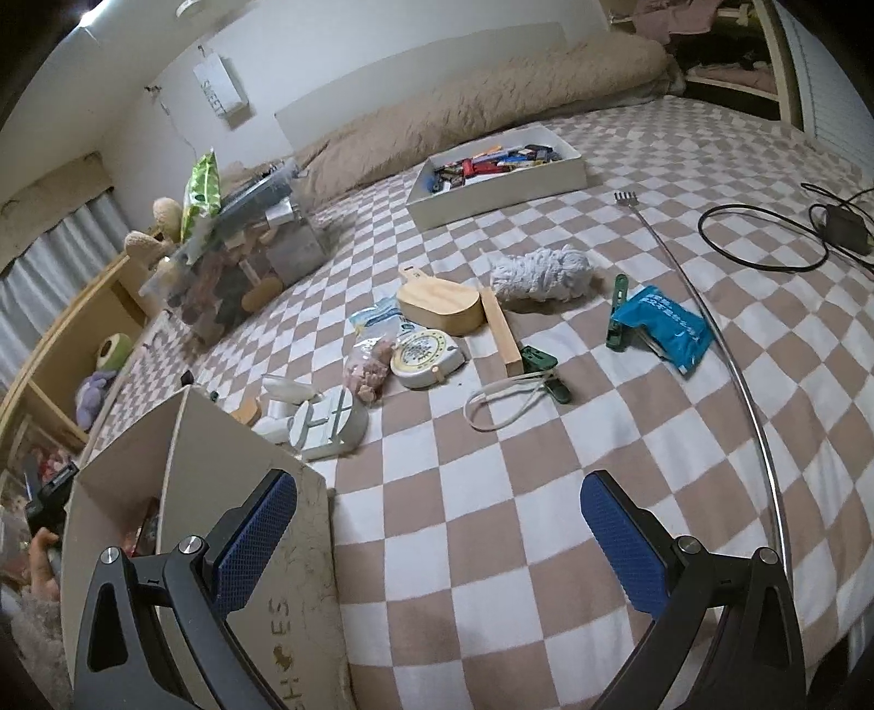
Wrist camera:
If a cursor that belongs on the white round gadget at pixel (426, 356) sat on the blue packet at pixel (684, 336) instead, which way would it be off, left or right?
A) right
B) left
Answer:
A
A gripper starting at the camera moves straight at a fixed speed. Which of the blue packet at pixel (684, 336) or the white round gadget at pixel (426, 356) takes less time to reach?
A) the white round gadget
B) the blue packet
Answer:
B
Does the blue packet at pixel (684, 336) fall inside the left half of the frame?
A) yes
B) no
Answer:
B
